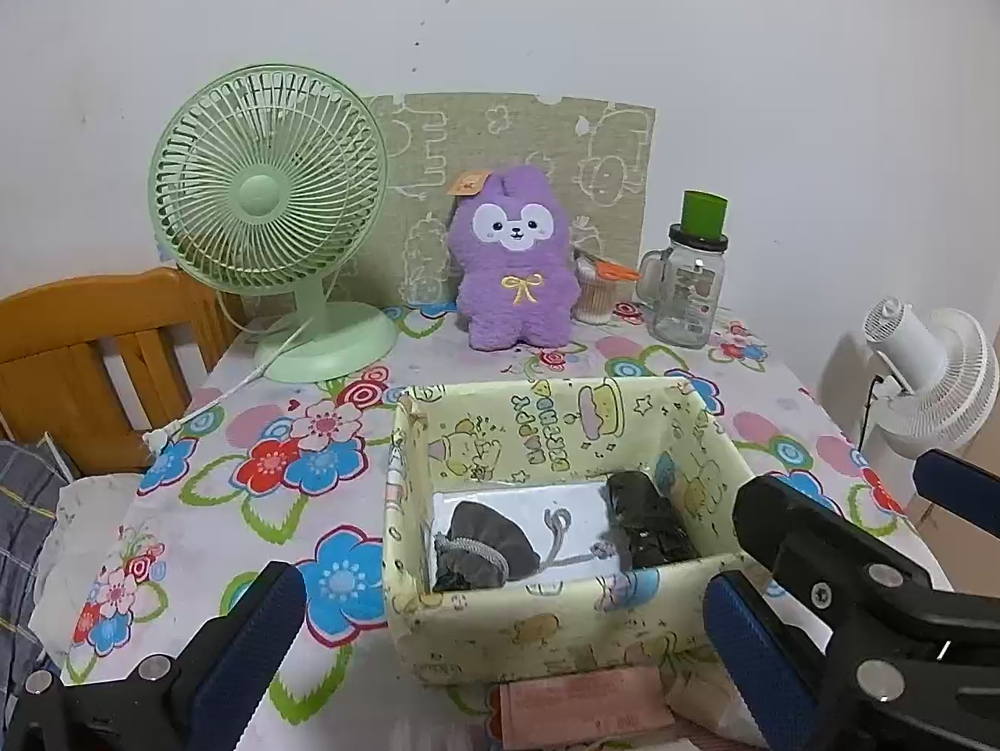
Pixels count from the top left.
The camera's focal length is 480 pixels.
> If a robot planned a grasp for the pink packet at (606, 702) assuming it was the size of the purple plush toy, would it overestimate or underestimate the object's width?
overestimate
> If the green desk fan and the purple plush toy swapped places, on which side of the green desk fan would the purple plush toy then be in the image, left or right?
left
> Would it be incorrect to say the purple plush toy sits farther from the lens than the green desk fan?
no
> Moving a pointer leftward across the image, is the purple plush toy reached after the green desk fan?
no
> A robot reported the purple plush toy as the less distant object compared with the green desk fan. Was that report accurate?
no
